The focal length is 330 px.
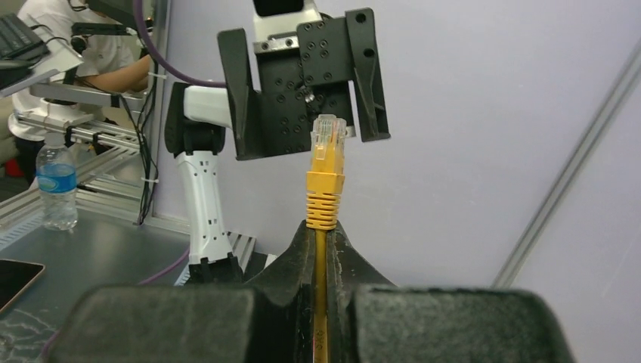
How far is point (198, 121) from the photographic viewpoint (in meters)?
0.56

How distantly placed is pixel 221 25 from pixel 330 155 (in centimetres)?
70.0

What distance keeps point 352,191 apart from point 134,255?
53.6cm

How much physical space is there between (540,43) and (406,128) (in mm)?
338

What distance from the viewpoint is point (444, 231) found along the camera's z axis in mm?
899

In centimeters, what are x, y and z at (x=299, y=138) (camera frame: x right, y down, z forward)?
(-1.9, -3.8, 26.7)

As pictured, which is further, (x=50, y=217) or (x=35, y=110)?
(x=35, y=110)

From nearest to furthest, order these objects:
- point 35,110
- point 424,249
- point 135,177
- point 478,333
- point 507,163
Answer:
point 478,333, point 507,163, point 424,249, point 135,177, point 35,110

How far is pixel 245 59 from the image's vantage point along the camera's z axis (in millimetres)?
242

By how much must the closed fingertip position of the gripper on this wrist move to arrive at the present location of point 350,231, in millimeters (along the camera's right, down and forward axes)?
(74, 108, 754)

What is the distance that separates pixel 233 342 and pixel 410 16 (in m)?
0.79

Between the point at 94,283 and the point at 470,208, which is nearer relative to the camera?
the point at 94,283

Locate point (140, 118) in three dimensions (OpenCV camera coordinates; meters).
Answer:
(-0.422, -0.154, 0.750)

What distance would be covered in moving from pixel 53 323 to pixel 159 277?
0.609 ft

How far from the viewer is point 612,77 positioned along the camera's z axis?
28.95 inches

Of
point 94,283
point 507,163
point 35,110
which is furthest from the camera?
point 35,110

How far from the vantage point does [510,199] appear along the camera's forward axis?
86.0cm

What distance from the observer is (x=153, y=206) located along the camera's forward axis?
866 mm

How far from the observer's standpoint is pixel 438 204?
0.87m

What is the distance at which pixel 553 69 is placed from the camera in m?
0.73

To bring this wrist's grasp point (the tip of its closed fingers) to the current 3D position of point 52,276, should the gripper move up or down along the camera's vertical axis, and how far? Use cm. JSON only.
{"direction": "down", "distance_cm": 15.5}

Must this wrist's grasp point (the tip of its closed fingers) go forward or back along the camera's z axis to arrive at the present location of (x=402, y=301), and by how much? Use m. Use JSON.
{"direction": "back", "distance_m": 0.116}

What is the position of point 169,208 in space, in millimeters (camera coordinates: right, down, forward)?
(-411, 62, 869)

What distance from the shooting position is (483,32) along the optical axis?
70.7cm

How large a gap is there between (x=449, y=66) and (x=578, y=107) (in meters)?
0.33

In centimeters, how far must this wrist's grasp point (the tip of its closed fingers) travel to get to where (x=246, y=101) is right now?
11.4
